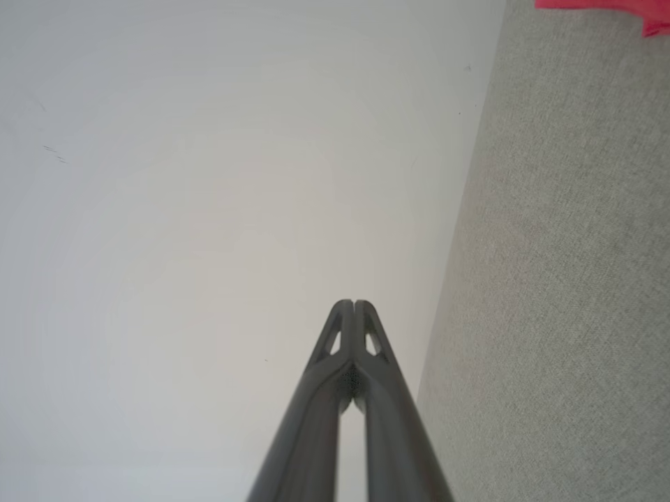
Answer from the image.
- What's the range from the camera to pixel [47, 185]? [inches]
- About 20.6in from the camera.
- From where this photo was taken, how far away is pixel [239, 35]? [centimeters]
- About 45.2cm.
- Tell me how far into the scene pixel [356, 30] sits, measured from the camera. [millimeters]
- Depth: 482mm.
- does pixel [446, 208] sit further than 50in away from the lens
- no
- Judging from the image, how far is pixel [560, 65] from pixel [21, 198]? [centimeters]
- Looks like 68.9cm.
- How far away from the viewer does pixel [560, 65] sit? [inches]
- Maybe 7.6in.
